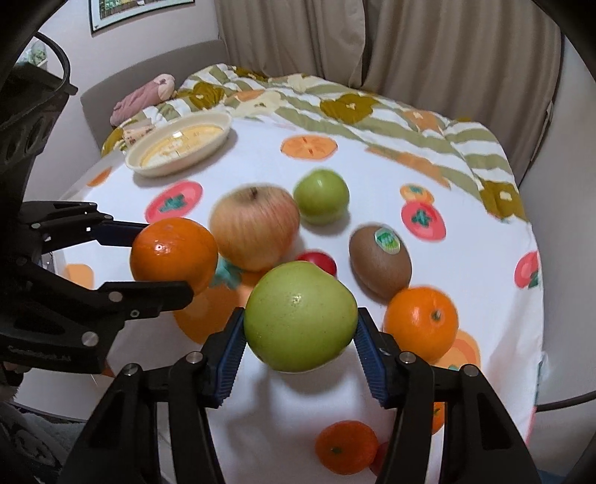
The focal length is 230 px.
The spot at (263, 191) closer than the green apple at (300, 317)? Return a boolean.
false
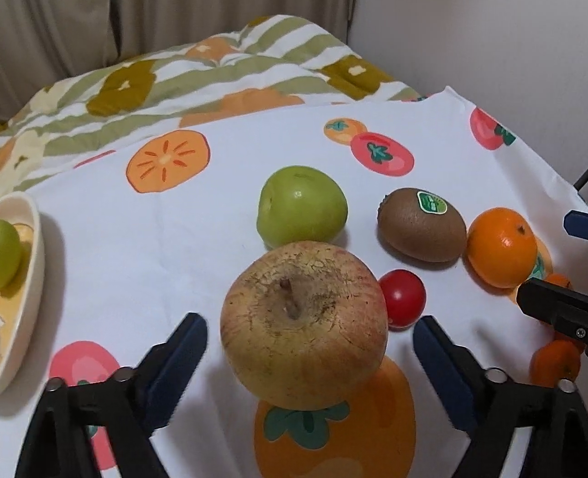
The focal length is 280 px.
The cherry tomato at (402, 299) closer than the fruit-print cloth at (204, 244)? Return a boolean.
true
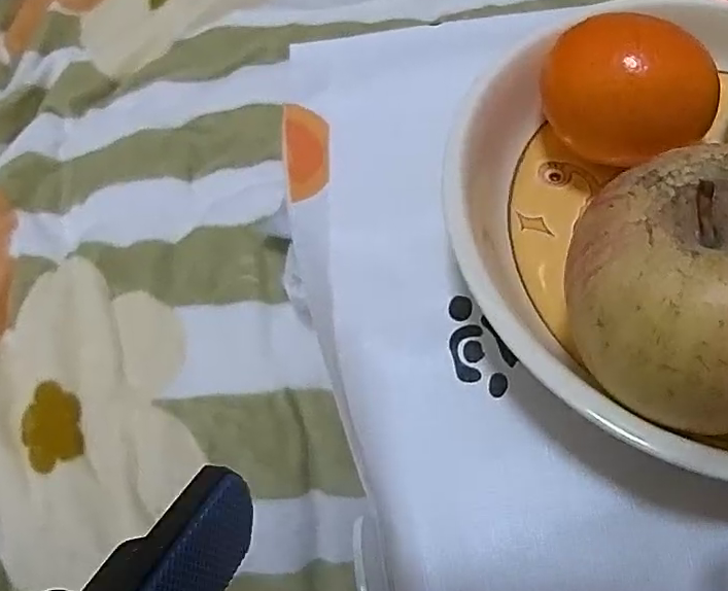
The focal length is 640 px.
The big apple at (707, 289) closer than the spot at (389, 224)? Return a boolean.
true
